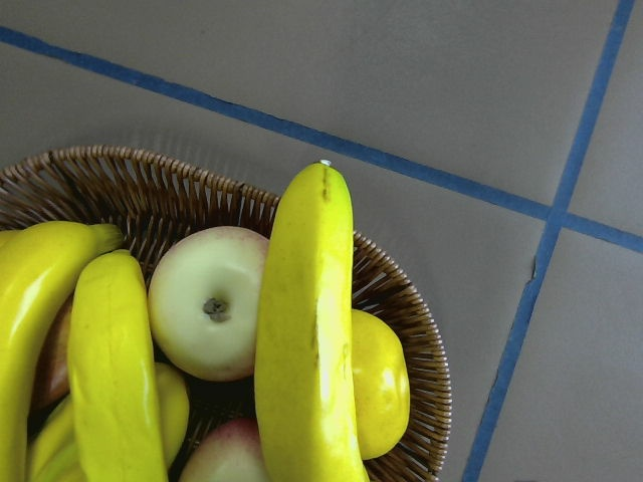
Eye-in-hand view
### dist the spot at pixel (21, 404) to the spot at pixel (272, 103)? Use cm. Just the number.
21.4

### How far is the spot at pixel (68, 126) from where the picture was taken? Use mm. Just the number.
302

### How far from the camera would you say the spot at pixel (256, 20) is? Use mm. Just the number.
303

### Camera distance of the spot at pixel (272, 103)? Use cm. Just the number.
30.1

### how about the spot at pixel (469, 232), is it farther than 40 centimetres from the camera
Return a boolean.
false

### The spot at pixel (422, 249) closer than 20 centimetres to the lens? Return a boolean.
false

